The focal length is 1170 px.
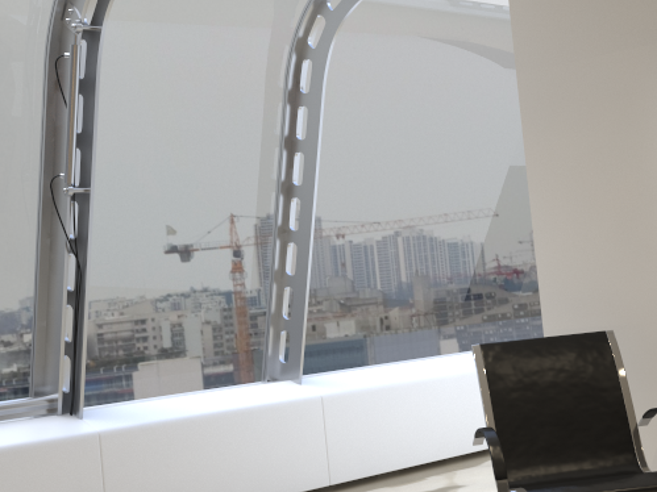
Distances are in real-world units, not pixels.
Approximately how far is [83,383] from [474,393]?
294cm

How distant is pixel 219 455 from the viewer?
6.99 meters

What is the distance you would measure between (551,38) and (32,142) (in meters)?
2.92

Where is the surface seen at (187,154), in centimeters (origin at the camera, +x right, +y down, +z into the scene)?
(-85, -55, 719)

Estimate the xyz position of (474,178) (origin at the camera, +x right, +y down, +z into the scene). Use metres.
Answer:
(1.10, -0.51, 8.75)

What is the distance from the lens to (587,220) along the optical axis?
5.33m

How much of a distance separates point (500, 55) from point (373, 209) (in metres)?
1.57

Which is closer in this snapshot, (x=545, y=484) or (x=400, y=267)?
(x=545, y=484)

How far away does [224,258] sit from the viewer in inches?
295

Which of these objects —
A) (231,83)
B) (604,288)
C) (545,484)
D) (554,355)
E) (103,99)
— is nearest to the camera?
(545,484)

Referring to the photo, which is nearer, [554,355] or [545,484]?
[545,484]

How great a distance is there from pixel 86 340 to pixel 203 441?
922 mm

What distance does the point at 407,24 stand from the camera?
7.89 metres

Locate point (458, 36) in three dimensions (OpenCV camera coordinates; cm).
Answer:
(92, -149, 823)

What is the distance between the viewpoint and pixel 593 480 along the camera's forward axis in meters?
4.19

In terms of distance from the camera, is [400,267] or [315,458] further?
[400,267]

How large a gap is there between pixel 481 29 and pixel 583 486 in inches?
190

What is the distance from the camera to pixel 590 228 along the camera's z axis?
532 centimetres

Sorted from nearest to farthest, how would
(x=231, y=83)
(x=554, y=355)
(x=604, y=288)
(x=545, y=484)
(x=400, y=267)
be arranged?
(x=545, y=484)
(x=554, y=355)
(x=604, y=288)
(x=231, y=83)
(x=400, y=267)

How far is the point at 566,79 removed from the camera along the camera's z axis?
539 cm

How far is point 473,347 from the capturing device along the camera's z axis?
4962mm

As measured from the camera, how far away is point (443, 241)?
867 centimetres

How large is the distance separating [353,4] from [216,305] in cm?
208
